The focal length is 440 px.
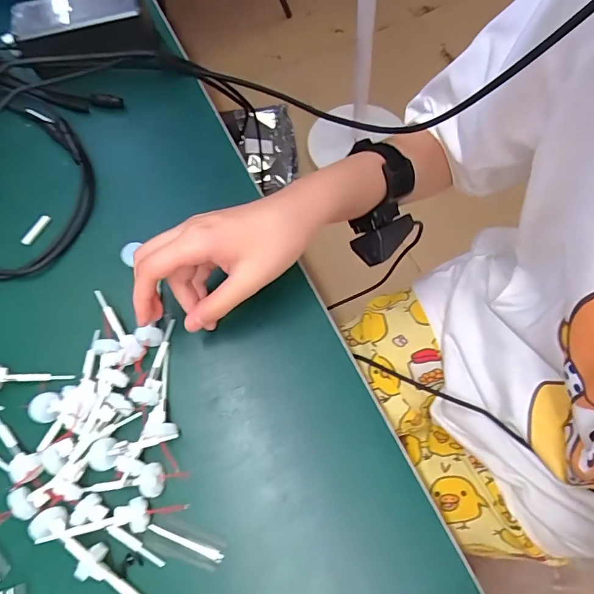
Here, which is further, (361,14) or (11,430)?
(361,14)

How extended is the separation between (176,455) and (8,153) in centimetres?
35.0

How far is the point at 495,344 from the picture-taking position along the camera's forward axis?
43.9 cm

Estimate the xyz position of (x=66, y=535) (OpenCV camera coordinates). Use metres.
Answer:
(-0.145, 0.150, 0.277)

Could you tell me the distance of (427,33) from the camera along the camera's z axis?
165.2 cm

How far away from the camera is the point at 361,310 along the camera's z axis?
0.624 metres

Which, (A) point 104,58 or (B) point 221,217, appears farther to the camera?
(A) point 104,58

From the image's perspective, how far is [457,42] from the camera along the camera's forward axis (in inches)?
66.53

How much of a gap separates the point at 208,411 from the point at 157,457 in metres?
0.045

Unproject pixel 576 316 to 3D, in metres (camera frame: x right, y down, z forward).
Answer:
(0.195, 0.014, 0.308)

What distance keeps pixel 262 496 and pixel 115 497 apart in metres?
0.099

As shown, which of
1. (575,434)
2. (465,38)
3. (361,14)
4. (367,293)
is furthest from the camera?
(465,38)

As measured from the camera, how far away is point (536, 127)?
0.332 m

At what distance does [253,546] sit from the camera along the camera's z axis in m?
0.285

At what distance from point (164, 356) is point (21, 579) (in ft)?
0.546

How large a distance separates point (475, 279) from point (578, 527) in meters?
0.252

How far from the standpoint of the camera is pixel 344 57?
165.7cm

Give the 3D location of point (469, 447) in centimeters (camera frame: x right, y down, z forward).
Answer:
(18.1, 15.8, 46.4)

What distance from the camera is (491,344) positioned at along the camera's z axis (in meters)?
0.441

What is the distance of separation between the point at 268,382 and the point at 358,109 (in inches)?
47.83

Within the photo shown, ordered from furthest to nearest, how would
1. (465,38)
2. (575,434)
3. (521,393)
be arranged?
(465,38) → (521,393) → (575,434)

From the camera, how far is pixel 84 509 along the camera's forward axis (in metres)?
0.289

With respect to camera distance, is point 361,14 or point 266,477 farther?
point 361,14
